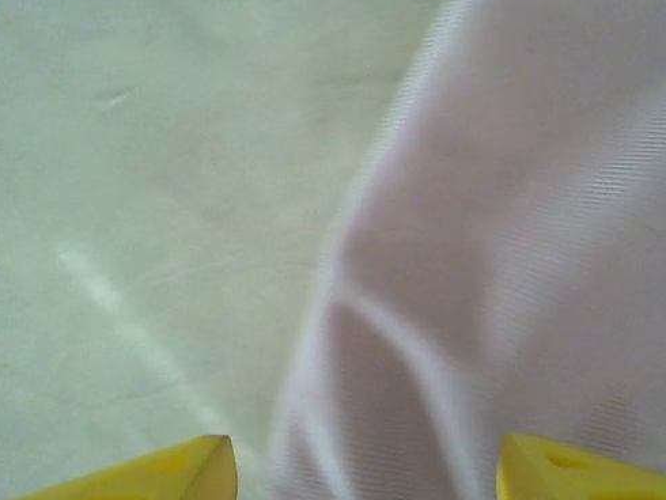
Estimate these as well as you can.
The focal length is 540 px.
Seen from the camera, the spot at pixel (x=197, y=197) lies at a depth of 17.9 cm.
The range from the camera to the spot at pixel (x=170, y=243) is 17.9 cm.
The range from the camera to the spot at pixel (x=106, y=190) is 18.5 cm.
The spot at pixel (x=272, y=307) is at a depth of 17.2 cm.
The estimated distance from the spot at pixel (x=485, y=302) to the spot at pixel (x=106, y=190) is 13.1 cm.
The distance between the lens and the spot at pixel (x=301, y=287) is 17.1 cm.
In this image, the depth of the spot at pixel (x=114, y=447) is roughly 17.8 cm.
